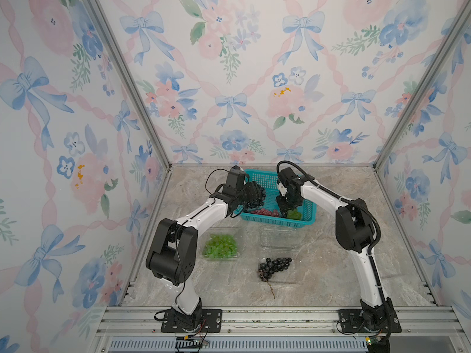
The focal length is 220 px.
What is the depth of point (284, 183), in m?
0.871
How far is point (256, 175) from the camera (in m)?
1.075
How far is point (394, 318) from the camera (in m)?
0.760
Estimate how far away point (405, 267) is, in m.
0.878
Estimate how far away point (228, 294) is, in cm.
81.6
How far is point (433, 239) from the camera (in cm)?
86.6
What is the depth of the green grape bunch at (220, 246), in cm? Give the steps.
Endpoints: (220, 233), (220, 259)
Physical size ≈ 9.7 cm
Size in pixels = 259 - 233 = 26 px
Distance from the camera = focal length · physical size / size in pixels = 220 · 9.7 / 26 = 82.1 cm
